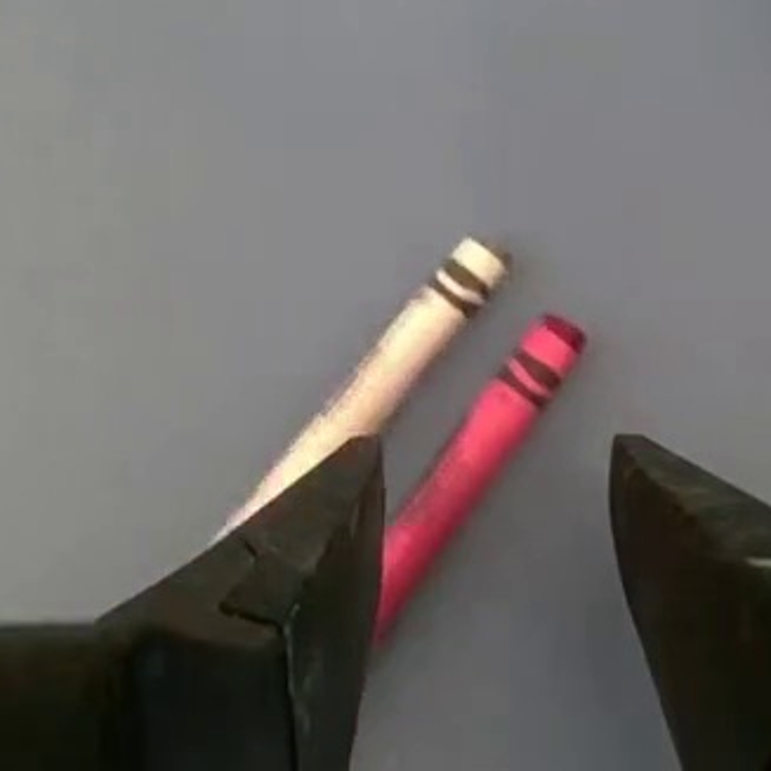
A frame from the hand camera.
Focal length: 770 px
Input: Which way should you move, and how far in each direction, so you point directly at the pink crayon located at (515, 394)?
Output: right by 0.3 centimetres and up by 0.4 centimetres
